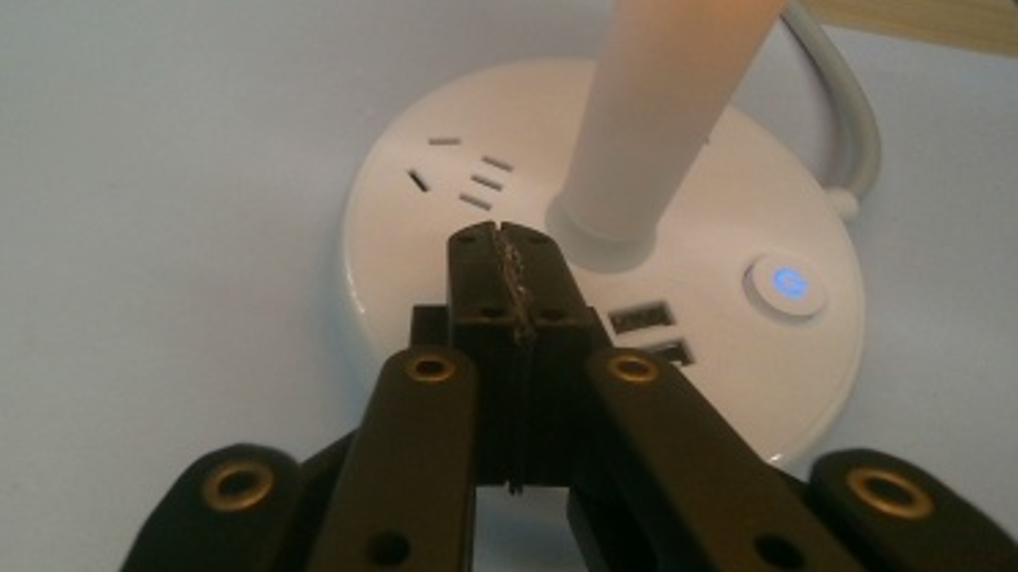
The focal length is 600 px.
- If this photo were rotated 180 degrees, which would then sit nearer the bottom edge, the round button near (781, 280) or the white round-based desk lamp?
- the white round-based desk lamp
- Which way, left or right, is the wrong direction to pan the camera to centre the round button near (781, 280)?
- left
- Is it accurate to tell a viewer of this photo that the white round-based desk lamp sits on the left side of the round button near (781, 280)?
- yes
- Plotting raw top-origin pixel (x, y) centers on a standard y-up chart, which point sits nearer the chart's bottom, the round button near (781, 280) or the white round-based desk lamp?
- the white round-based desk lamp
